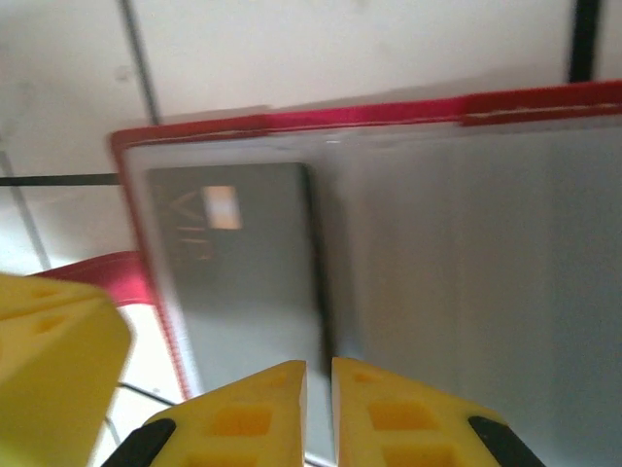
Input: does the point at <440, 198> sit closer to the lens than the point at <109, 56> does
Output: Yep.
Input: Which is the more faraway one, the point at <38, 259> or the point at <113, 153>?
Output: The point at <38, 259>.
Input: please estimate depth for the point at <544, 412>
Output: 7.5 centimetres.
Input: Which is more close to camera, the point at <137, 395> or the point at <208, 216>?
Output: The point at <208, 216>.
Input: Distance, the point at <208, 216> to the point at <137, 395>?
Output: 12.7 centimetres.
